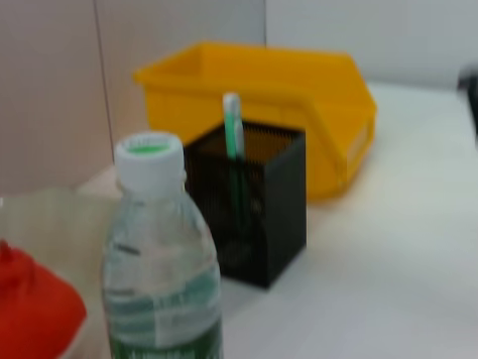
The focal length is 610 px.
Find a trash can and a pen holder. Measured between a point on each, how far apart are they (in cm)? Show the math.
Trash can: pixel (292, 92), depth ≈ 54.5 cm
Pen holder: pixel (252, 198), depth ≈ 44.1 cm
Gap in the image plane ≈ 8.7 cm
Depth gap = 54.5 - 44.1 = 10.4 cm
Straight-line distance = √(gap in the image plane² + depth gap²) = √(8.7² + 10.4²) = 13.6 cm
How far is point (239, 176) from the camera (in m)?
0.440
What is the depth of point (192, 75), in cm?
69.9
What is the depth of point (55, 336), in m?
0.378
